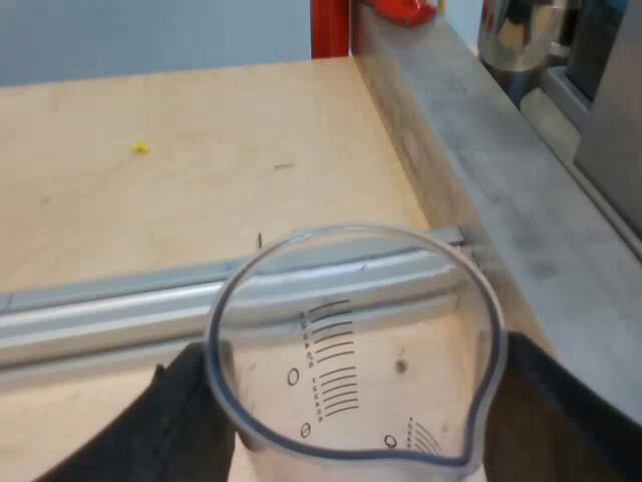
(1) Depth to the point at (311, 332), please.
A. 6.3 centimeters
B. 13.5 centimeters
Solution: B
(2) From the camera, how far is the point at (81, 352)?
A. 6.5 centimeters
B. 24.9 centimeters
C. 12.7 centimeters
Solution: B
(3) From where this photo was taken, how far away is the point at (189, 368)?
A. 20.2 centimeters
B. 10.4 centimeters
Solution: B
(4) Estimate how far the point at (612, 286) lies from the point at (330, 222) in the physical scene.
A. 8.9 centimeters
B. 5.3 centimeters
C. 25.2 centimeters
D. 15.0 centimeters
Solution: D
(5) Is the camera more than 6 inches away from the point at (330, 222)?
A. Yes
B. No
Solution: A
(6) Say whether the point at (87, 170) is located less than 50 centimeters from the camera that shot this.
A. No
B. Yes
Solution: B
